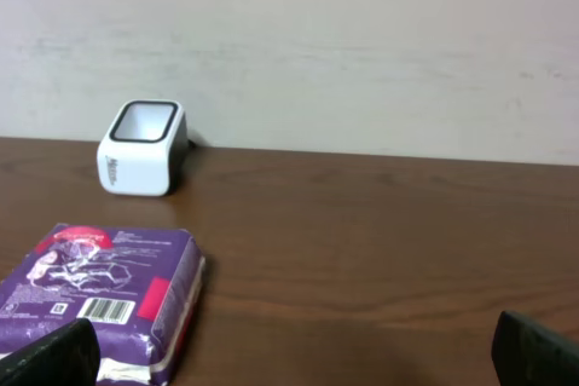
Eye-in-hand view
For a narrow frame that holds only half the photo, right or left, which half should go in so the purple pack at [114, 276] is excluded? -> Right.
To reach the barcode at [108, 311] from the image centre, should the gripper move towards or away from the image's left edge? -> Towards.
